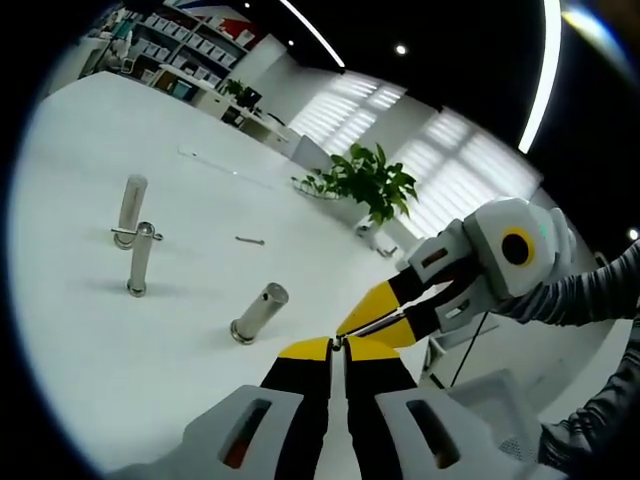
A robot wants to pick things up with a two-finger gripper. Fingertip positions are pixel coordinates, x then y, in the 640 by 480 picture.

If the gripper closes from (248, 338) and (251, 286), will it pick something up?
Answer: Yes

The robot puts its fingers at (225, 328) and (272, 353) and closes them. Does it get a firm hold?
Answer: No

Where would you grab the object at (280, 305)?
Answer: [[238, 301], [278, 326]]

